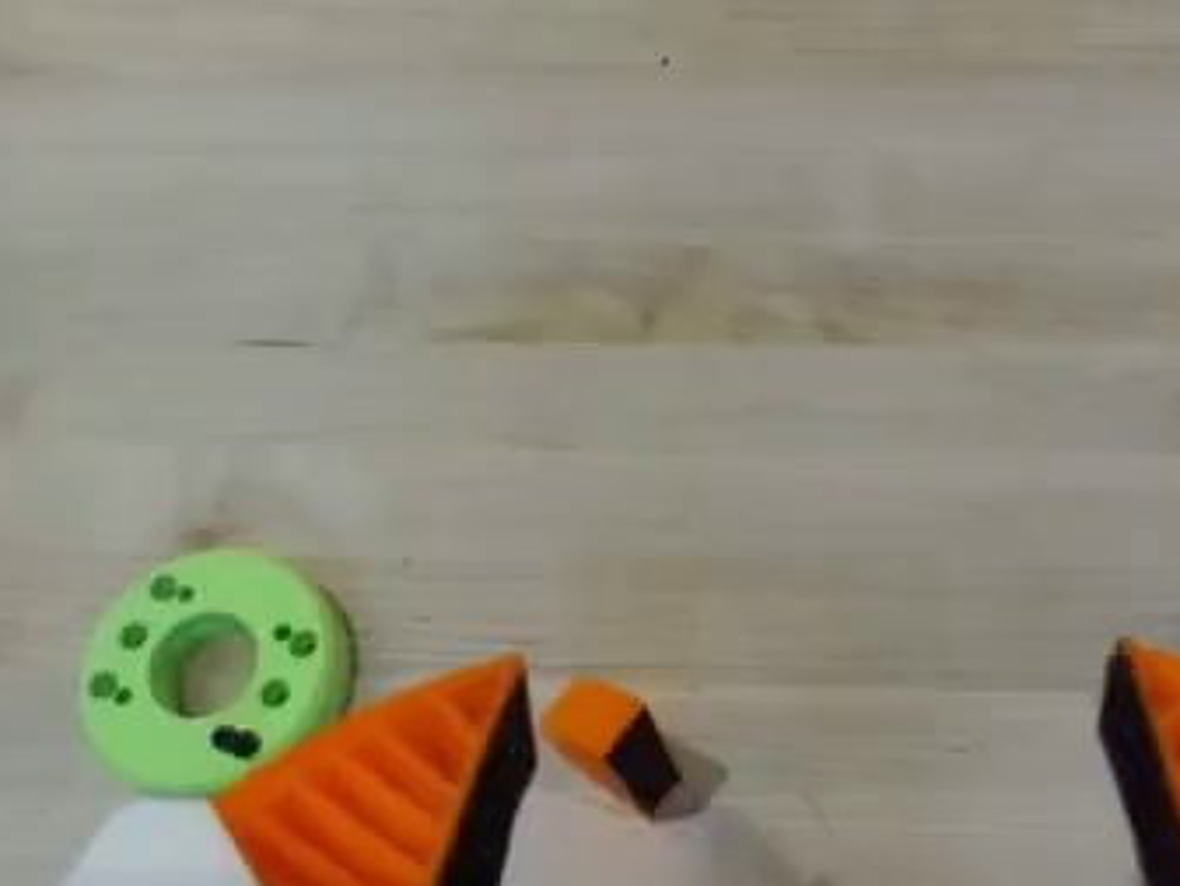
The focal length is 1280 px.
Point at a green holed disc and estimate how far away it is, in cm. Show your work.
Position in the image: (225, 590)
Edges: (92, 745), (319, 593)
Apparent size = sqrt((319 - 92)**2 + (745 - 593)**2) = 273 px
Real size ~ 8.9 cm
Distance = focal length * real size / apparent size = 1280 * 8.9 / 273 = 41.7 cm
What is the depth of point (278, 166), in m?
0.537
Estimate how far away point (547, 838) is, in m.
0.429
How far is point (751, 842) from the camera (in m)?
0.425
